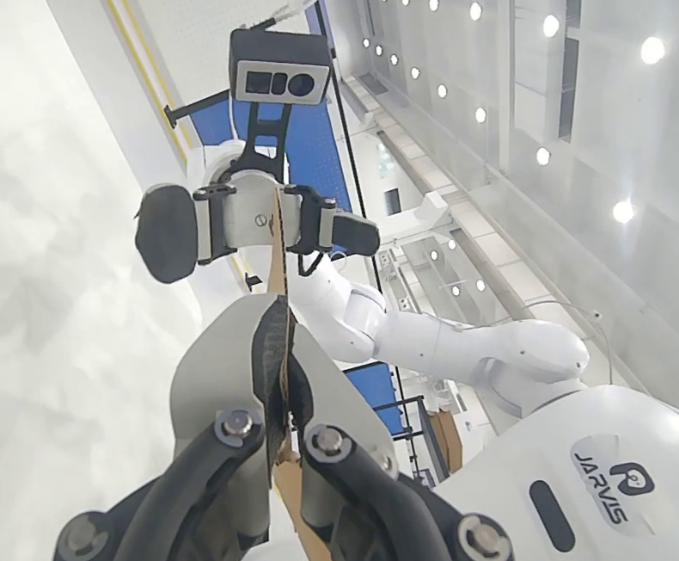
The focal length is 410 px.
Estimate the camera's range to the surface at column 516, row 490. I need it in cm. Roughly 43.1 cm
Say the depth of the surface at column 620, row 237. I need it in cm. Roughly 476.1 cm
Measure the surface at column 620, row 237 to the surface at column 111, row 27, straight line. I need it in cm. Roughly 504.3 cm
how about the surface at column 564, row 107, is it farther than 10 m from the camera No
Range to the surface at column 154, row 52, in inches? Roughly 102.2 in
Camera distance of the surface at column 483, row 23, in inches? Roughly 224.7 in
